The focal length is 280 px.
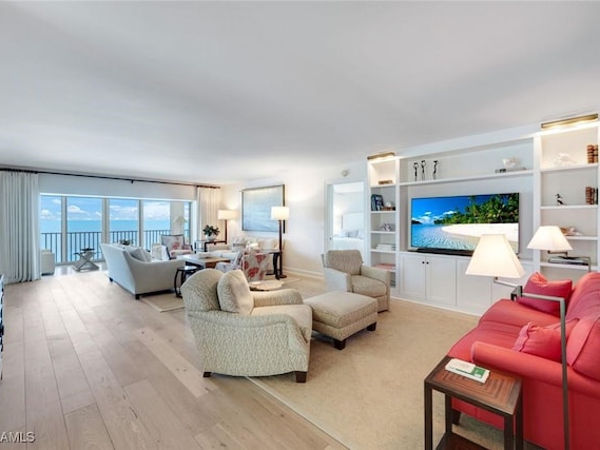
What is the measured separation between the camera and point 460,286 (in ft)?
12.8

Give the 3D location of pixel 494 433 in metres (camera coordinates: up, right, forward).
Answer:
(-1.25, 1.17, 1.71)

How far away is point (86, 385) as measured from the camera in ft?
7.28

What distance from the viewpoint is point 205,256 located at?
556 centimetres

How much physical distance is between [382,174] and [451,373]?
4041 mm

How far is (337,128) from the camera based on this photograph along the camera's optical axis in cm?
347

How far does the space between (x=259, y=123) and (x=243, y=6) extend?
1808 mm

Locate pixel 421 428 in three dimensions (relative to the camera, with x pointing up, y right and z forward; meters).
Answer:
(-1.26, 0.75, 1.76)

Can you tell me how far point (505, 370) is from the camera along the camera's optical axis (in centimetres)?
150

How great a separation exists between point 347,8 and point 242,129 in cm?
219

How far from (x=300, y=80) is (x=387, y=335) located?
272cm

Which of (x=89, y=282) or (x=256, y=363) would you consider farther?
(x=89, y=282)

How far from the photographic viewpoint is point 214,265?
5193mm

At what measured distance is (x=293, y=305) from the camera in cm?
282

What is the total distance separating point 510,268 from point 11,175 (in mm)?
8094

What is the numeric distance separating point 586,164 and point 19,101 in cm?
571

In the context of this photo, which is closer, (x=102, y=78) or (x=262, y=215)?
(x=102, y=78)

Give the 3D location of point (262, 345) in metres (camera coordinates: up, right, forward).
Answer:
(-0.95, -0.30, 2.25)

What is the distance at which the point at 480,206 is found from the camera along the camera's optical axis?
389 cm

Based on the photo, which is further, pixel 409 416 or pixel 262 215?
pixel 262 215

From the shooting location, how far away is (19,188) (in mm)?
5674

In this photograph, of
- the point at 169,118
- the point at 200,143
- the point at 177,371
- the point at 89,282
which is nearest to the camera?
the point at 177,371

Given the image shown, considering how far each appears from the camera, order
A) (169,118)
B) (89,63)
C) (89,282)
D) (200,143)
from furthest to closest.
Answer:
(89,282), (200,143), (169,118), (89,63)
